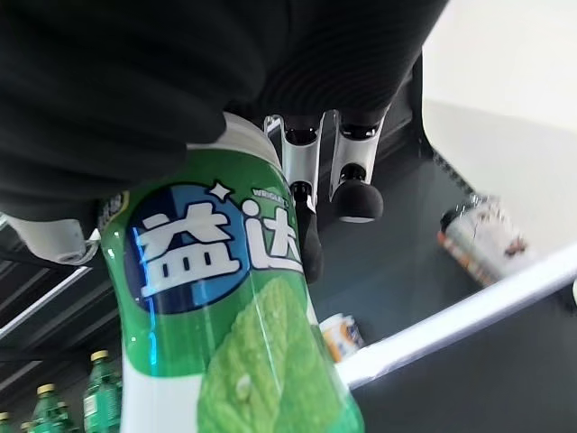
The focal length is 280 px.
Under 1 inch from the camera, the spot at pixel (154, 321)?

nope

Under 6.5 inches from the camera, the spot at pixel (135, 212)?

yep

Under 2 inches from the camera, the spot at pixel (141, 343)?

nope

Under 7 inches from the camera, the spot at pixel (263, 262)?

yep

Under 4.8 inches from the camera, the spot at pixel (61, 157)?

yep

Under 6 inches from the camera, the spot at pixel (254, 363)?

yep

